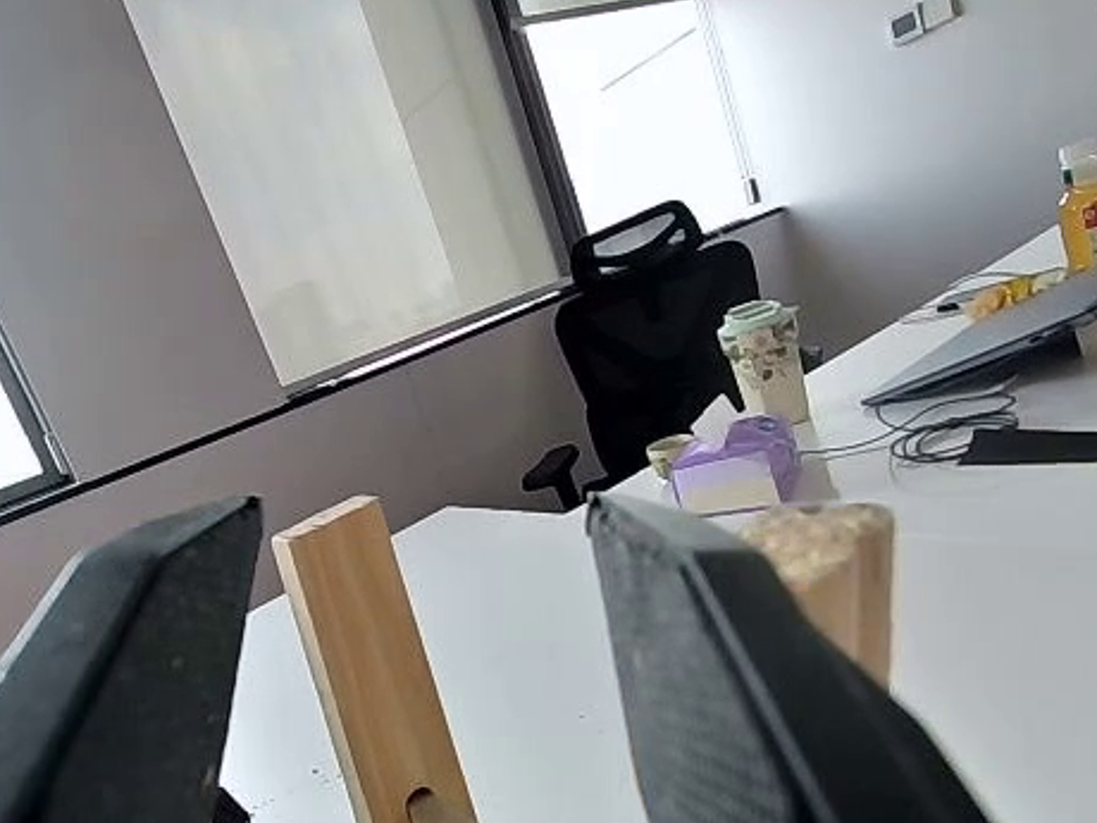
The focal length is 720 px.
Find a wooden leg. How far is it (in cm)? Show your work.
Location: (377, 692)
Opposite edges: (349, 780), (453, 747)
Apparent size = √((453 - 349)² + (780 - 747)²) = 109 px
Actual size ≈ 3.5 cm
Distance = focal length · actual size / apparent size = 720 · 3.5 / 109 = 23.1 cm
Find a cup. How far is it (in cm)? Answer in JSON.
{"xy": [759, 337], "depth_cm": 86.7}
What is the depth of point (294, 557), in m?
0.229
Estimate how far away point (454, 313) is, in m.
1.952
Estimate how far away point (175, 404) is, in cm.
150.4
